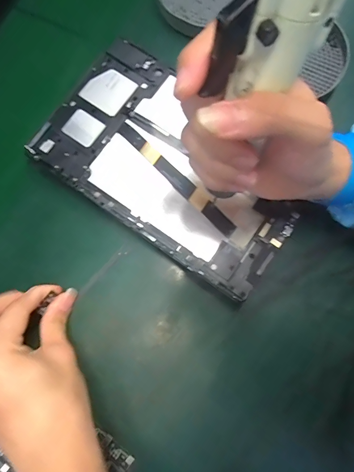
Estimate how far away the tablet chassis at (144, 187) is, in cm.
31.4
